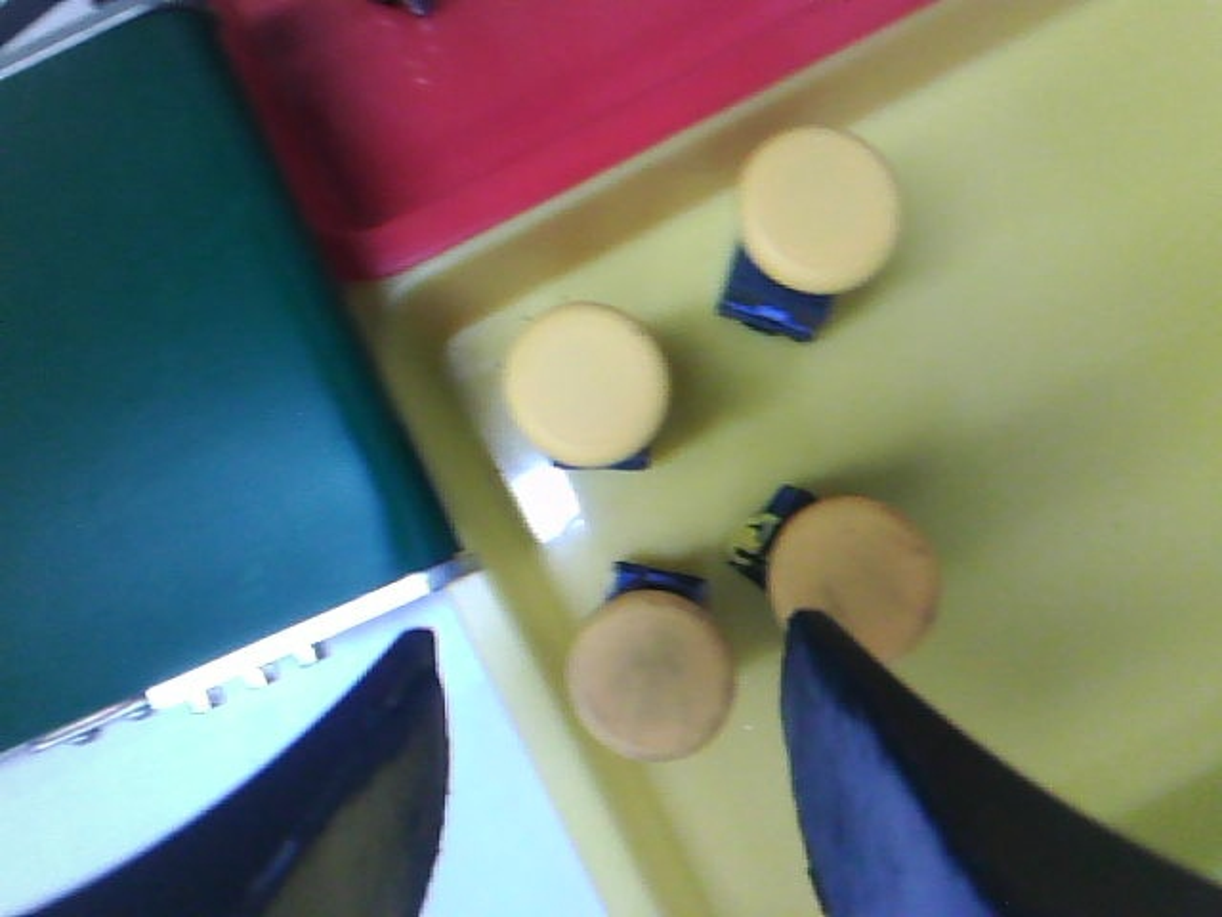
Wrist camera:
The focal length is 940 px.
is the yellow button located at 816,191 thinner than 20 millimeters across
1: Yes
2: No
2

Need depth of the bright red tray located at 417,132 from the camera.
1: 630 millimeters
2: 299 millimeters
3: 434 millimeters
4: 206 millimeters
2

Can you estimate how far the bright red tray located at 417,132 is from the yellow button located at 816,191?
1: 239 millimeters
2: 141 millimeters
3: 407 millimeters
2

